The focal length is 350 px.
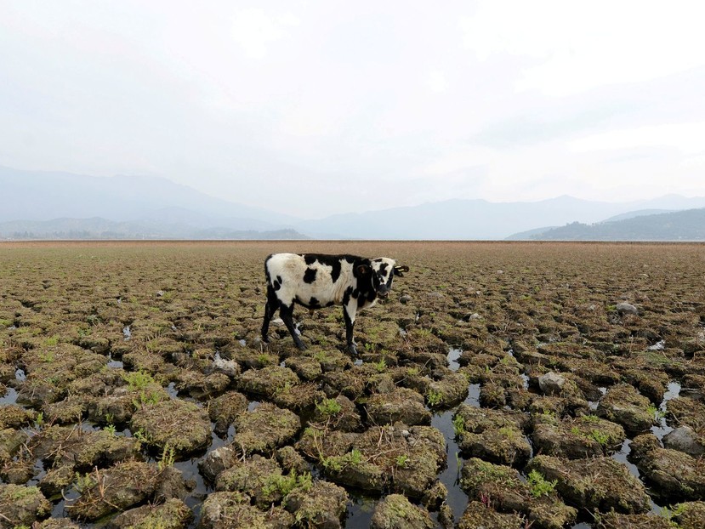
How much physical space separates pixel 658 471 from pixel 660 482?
142 mm

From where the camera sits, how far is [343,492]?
11.9 feet

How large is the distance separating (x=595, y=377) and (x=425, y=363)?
2.93 m

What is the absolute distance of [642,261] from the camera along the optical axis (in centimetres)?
2661

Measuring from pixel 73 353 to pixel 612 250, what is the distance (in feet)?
159

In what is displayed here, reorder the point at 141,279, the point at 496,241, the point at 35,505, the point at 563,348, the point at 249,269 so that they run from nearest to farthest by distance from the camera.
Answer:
the point at 35,505 → the point at 563,348 → the point at 141,279 → the point at 249,269 → the point at 496,241

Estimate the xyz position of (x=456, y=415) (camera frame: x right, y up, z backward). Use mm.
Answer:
(1502, -2227, -5298)

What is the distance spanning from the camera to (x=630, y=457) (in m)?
4.53

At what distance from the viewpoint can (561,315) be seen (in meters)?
10.6

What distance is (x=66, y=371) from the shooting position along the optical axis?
5984 mm

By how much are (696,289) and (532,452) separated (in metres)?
15.3

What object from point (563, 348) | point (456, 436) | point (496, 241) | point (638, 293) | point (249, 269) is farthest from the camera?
point (496, 241)

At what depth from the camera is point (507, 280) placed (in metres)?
17.5

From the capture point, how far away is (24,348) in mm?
7061

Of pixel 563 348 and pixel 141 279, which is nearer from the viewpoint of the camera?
pixel 563 348

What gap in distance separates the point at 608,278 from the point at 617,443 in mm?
16050

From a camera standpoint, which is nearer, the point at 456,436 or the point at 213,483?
the point at 213,483

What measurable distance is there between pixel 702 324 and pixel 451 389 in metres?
8.61

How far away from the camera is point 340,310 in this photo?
38.4ft

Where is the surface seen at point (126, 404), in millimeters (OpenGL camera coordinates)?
(-3319, -2048, -4973)

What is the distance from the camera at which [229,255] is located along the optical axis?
34676mm

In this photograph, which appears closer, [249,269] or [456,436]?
[456,436]

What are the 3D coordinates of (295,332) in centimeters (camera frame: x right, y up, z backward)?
(-132, -153, -790)
